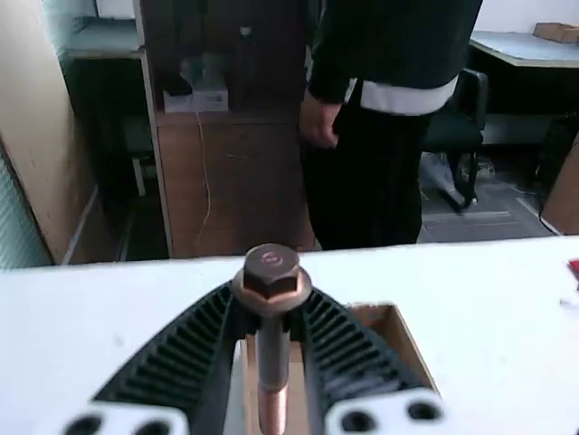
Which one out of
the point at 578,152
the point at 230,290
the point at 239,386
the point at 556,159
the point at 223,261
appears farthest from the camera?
the point at 556,159

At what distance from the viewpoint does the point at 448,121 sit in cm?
212.4

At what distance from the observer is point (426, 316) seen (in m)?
0.487

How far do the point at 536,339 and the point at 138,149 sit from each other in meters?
2.257

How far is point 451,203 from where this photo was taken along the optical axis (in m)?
2.392

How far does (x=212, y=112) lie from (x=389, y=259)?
113.4 cm

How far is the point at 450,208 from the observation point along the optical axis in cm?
234.1

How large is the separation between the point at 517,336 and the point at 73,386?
472 millimetres

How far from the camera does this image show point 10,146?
1.281m

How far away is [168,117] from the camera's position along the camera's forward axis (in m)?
1.485

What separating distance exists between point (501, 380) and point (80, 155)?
1992 millimetres

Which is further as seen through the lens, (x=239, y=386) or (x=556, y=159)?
(x=556, y=159)

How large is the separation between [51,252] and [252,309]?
1.668 metres

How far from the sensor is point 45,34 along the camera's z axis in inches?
64.48

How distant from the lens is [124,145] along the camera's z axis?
2.299 meters

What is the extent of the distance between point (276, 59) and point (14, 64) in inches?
35.18

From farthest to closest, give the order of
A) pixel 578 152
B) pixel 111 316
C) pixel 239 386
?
pixel 578 152 → pixel 111 316 → pixel 239 386

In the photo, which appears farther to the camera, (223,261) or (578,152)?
(578,152)

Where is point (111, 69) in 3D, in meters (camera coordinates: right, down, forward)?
(-0.900, -0.750, 2.076)

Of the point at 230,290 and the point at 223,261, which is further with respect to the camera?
the point at 223,261

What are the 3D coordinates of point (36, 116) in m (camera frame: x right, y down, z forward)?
(-0.918, -0.367, 1.487)

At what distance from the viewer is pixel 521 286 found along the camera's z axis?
1.804ft

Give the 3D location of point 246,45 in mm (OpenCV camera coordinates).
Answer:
(-161, -640, 1526)
